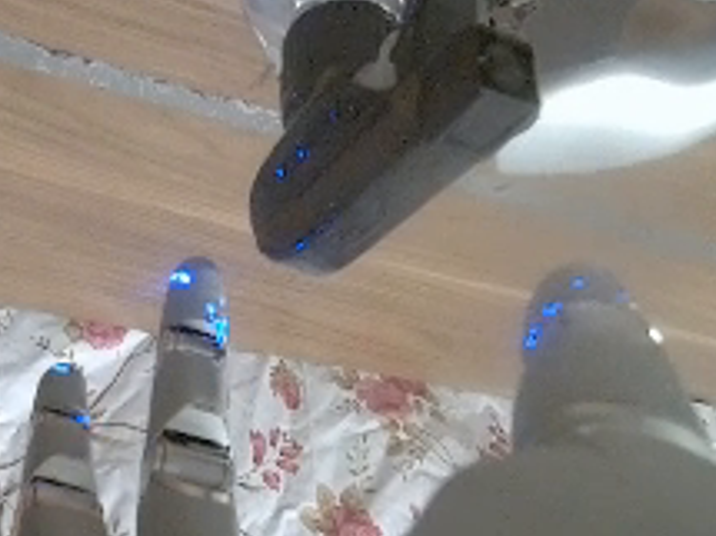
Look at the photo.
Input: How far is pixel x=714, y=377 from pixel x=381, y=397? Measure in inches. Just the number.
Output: 14.0
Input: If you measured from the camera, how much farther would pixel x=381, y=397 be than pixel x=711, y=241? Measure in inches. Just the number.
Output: 4.2
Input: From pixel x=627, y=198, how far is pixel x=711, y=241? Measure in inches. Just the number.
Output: 4.1
